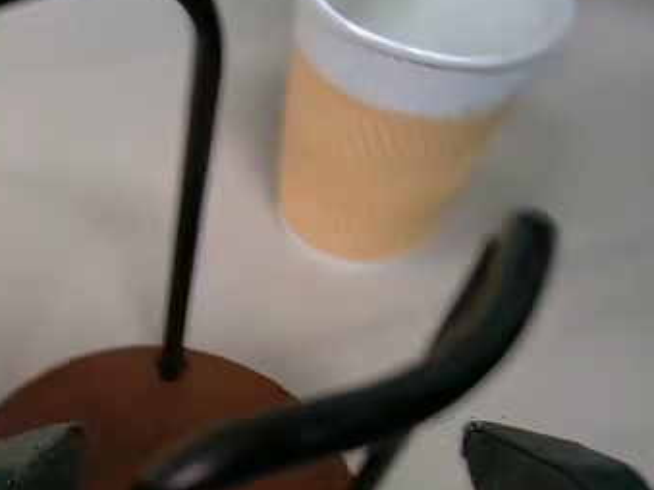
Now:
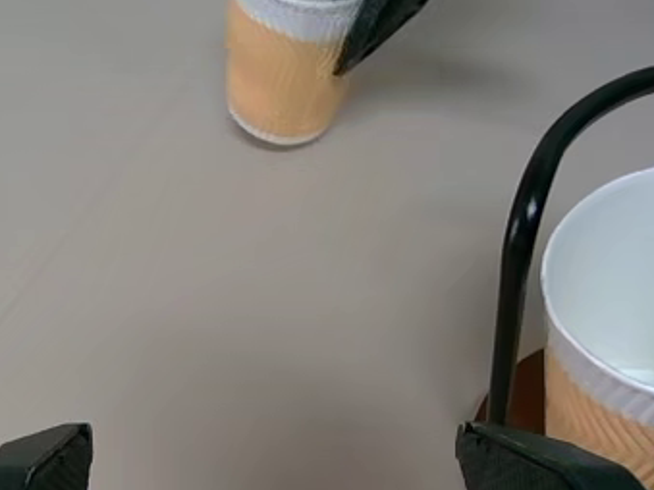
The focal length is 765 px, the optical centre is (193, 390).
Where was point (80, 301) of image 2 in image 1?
out of view
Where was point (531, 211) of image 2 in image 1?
moved
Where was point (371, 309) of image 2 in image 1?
out of view
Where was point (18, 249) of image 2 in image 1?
out of view
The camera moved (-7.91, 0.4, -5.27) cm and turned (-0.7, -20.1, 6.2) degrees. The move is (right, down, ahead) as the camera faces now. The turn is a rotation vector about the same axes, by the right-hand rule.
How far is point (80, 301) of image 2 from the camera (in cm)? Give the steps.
Match in image 1: out of view, so can't triangulate
Estimated depth ~ 34.9 cm
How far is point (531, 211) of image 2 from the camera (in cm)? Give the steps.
Match in image 1: it moved, so can't triangulate
Estimated depth ~ 18.5 cm
